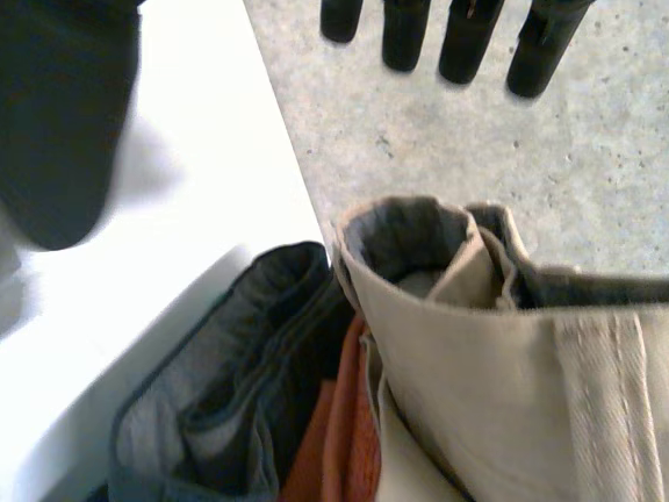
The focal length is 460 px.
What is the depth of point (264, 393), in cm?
17.0
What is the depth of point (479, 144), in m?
0.512
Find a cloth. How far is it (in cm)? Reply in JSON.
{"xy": [213, 429], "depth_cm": 15.1}
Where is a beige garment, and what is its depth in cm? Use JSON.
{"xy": [542, 382], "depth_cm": 8.6}
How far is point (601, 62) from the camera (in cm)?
46.5
